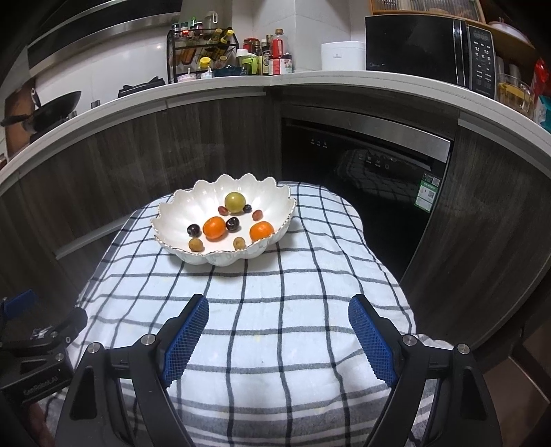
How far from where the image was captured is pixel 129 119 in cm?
44.4

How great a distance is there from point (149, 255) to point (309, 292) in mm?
315

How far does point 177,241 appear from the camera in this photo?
380 mm

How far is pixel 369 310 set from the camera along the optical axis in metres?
0.093

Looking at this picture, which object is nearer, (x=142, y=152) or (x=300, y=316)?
(x=300, y=316)

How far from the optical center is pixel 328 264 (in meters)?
0.347

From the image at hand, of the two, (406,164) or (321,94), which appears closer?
(406,164)

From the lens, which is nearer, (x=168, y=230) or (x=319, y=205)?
(x=168, y=230)

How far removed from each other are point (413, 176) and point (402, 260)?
9.04 inches

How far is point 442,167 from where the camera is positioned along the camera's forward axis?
12.91 inches

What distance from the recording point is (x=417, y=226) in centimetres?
43.7

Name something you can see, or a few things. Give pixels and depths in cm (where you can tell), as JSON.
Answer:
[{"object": "bottle rack", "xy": [203, 52]}, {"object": "yellow-green plum", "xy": [235, 201], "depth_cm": 44.9}, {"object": "white scalloped bowl", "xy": [220, 259], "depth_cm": 29.7}, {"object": "microwave", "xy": [430, 48]}, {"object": "dishwasher", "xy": [365, 165], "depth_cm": 50.6}, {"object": "checked cloth", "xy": [310, 275], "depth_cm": 33.2}]

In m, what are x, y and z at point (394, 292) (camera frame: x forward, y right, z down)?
(0.289, 0.182, 0.086)

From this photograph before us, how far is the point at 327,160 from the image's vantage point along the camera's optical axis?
615mm

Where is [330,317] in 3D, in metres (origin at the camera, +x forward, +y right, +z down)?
(0.268, 0.070, 0.108)

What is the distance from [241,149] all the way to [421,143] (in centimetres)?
59.9

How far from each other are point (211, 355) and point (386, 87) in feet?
1.885

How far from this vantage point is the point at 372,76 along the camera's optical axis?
1.101 feet
